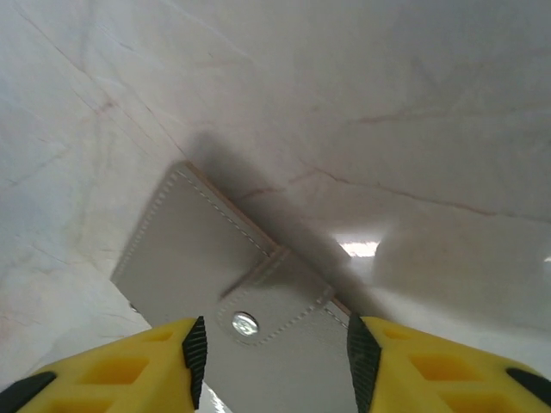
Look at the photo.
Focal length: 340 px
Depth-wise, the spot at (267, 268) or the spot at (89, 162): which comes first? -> It looks like the spot at (267, 268) is nearer.
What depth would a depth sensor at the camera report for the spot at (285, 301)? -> I'd estimate 10.3 cm.
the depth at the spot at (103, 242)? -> It's roughly 16.2 cm from the lens.
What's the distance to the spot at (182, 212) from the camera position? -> Depth: 11.4 cm.
